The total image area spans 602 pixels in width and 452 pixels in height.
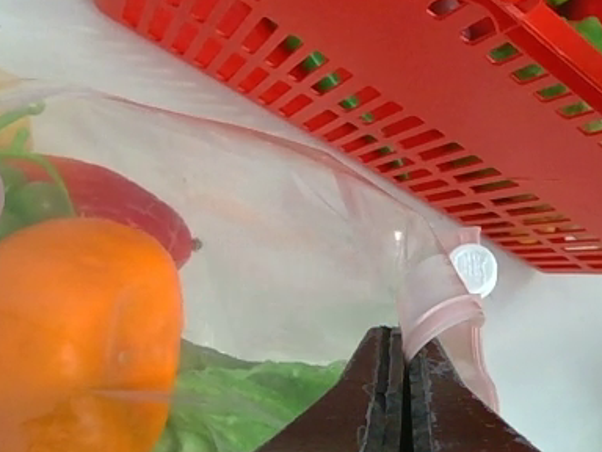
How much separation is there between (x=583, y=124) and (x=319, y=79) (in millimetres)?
143

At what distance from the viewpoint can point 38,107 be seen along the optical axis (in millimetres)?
378

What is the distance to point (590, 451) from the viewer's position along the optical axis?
52.7cm

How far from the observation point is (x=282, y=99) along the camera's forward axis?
40.7 centimetres

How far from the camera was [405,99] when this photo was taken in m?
0.346

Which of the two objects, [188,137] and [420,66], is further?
[188,137]

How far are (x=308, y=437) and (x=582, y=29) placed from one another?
1.604 ft

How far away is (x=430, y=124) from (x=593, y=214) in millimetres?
118

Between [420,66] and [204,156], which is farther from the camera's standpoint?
[204,156]

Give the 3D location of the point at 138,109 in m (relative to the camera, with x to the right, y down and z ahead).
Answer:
(-0.091, -0.066, 0.410)

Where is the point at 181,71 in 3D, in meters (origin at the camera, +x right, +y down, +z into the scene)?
(-0.070, -0.092, 0.426)

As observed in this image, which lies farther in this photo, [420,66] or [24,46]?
[24,46]

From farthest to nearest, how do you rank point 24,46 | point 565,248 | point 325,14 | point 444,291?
point 565,248 > point 24,46 > point 325,14 > point 444,291

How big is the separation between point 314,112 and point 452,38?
14.2 cm

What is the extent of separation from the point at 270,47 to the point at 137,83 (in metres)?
0.102

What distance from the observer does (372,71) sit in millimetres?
333

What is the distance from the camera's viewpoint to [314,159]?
0.445 meters

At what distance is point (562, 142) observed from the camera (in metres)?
0.320

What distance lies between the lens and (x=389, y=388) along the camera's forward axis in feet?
0.334

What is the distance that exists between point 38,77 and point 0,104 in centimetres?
3.3

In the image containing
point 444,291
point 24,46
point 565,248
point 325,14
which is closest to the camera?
point 444,291

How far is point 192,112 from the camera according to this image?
42.6 cm

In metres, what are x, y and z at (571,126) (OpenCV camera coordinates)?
(0.130, -0.048, 0.305)
